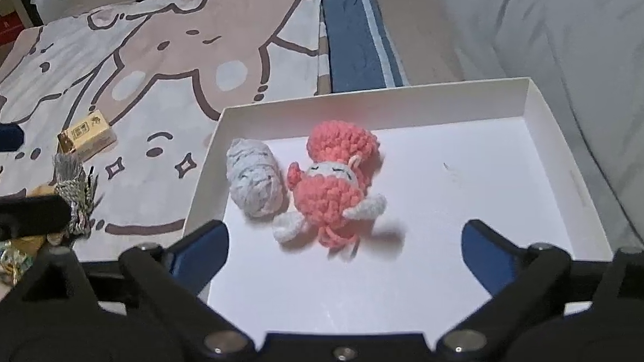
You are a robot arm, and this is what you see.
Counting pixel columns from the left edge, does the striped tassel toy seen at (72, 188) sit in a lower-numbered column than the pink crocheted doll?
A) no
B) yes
B
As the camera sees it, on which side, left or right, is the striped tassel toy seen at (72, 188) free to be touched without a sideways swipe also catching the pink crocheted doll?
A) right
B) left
B
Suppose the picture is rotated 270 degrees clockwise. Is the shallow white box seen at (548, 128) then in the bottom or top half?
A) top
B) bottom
A
